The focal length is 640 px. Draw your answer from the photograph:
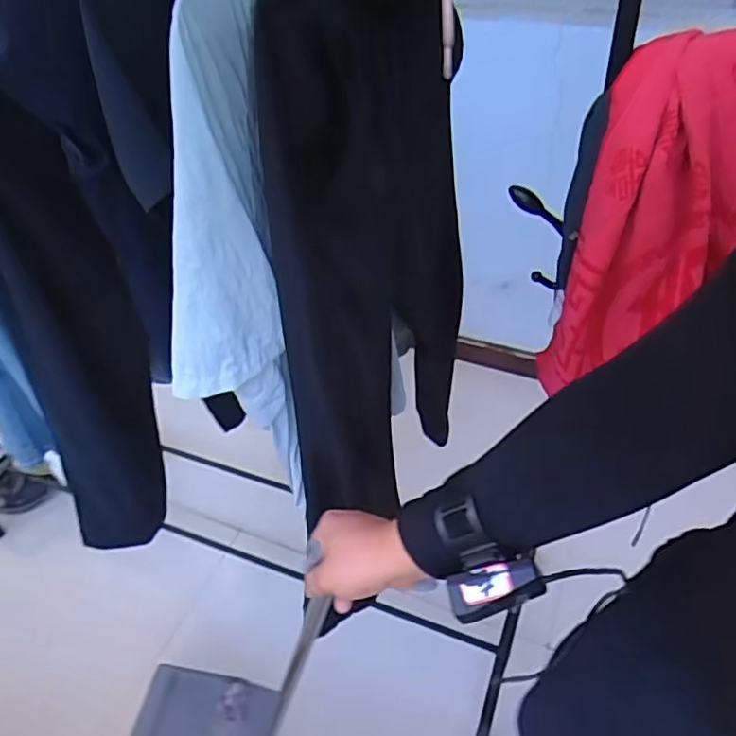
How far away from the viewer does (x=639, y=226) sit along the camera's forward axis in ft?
1.908

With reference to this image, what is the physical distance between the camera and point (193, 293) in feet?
1.870

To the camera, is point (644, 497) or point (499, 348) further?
point (499, 348)

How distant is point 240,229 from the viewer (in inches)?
21.49

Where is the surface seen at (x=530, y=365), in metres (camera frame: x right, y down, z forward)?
(0.541, -0.008, 2.139)

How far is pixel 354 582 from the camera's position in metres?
0.532

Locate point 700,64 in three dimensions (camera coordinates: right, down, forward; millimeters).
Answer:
(278, -254, 536)

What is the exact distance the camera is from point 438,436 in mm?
1347

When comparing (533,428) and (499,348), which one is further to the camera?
(499,348)

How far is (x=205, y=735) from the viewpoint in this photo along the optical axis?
1.057 meters

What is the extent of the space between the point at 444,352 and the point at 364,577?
2.249 ft

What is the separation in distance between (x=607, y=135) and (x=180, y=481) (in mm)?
1393

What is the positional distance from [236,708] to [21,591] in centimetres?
102.1

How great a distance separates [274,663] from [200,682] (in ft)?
2.579

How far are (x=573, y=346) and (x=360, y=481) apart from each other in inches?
12.09

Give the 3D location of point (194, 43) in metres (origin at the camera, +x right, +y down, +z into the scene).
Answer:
(-0.120, -0.225, 0.444)

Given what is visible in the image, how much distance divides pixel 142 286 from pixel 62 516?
1.152 metres

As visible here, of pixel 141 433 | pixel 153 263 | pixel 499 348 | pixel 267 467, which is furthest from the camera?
pixel 499 348

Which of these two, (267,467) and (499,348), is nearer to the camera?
(267,467)

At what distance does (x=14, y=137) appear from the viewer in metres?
0.600

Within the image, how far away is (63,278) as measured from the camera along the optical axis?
29.99 inches

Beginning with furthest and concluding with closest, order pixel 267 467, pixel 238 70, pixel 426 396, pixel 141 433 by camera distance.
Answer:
pixel 267 467
pixel 426 396
pixel 141 433
pixel 238 70

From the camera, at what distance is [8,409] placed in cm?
107.4
